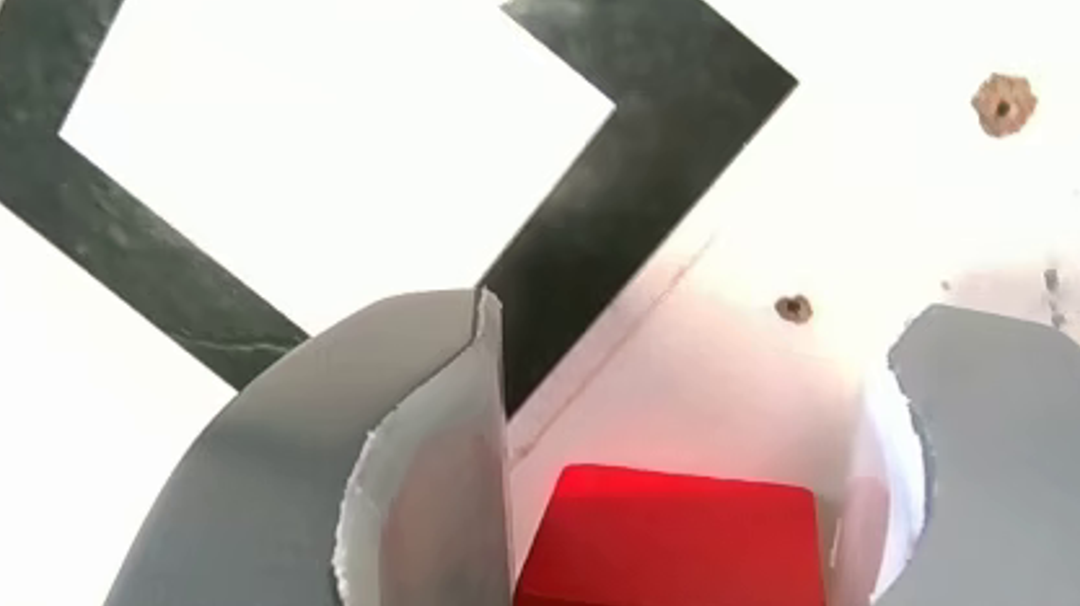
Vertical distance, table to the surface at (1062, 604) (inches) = 3.4
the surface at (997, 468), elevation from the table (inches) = 2.8
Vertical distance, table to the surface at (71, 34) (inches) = 0.0
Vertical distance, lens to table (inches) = 5.9
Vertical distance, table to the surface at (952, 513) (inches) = 3.1
